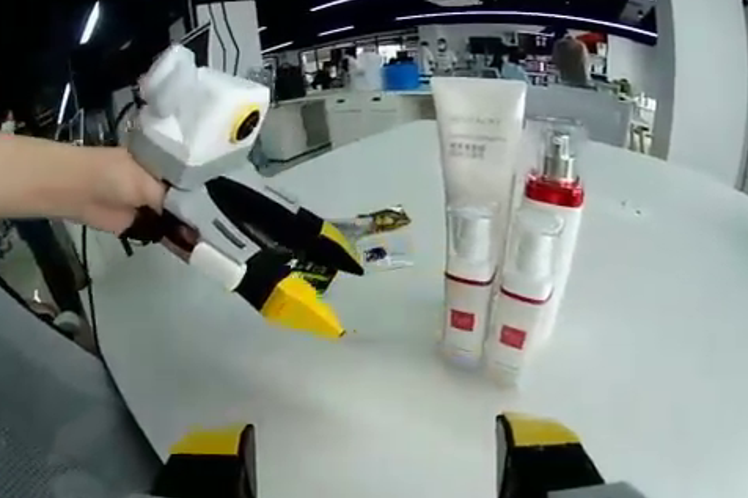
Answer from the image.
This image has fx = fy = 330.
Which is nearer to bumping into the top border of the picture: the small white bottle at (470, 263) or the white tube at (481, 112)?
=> The white tube.
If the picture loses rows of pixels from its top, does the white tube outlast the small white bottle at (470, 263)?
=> No.
